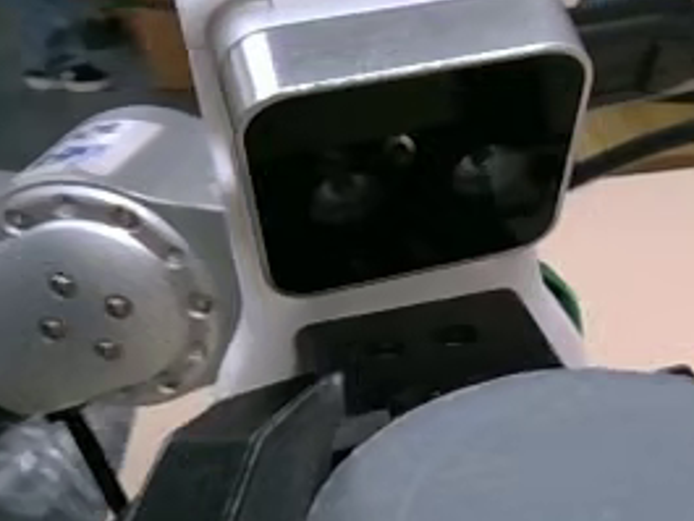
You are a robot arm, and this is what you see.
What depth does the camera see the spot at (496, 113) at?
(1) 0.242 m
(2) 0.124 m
2
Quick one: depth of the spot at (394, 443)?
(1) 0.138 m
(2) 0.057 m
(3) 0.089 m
3
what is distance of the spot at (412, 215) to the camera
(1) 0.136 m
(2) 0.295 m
1
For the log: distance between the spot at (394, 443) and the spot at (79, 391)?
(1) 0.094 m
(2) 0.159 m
2
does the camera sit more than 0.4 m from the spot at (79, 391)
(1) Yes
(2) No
2
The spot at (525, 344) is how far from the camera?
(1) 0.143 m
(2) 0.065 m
1
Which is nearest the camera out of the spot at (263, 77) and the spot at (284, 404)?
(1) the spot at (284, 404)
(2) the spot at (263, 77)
1
